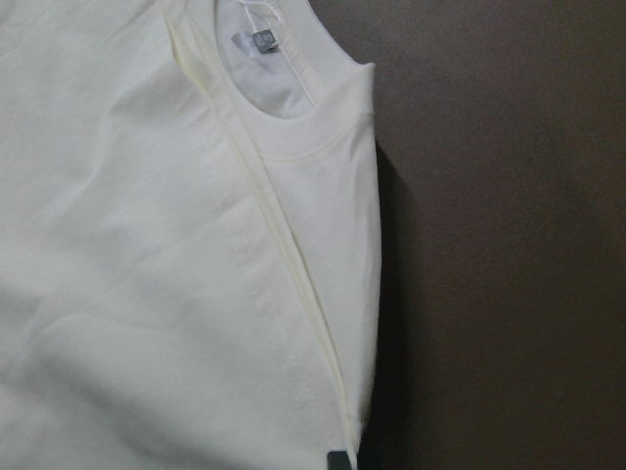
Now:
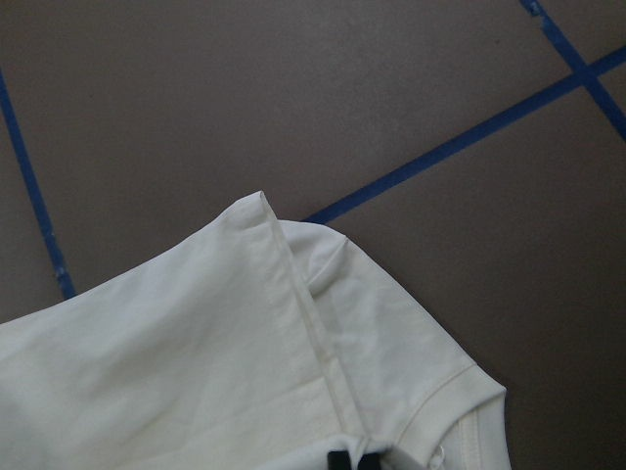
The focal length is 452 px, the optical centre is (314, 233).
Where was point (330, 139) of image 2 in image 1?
out of view
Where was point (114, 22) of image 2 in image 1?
out of view
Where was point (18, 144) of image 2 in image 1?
out of view
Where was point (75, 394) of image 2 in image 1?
out of view
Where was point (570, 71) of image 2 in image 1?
out of view
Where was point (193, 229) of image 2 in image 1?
out of view
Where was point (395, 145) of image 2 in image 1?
out of view
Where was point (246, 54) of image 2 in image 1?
out of view
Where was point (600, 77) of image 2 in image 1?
out of view
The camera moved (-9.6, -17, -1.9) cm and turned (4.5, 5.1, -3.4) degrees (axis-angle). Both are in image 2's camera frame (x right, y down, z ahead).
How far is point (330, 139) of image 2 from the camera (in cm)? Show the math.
Same point in image 1: out of view, so can't triangulate
Depth ≈ 32.6 cm
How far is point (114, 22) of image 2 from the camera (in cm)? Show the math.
Same point in image 1: out of view, so can't triangulate
Depth ≈ 38.6 cm
